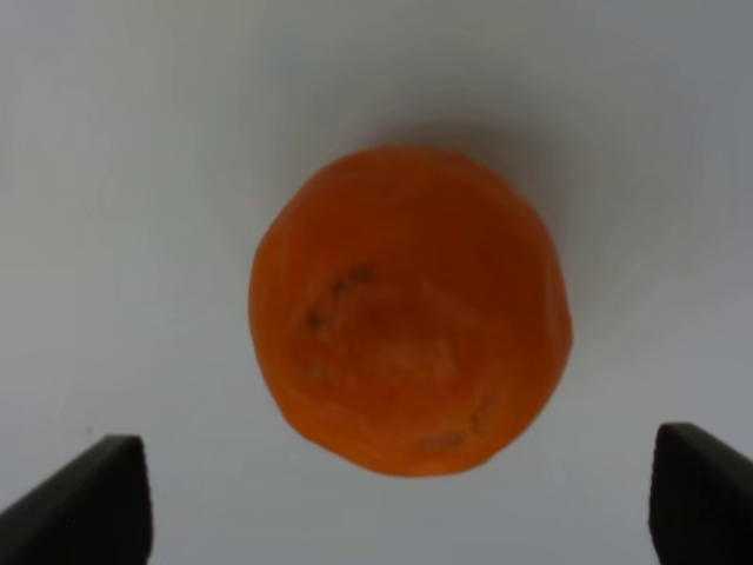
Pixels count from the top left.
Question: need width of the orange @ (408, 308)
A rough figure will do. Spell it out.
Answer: seven centimetres

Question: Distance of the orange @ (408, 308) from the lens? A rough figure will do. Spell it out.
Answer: fourteen centimetres

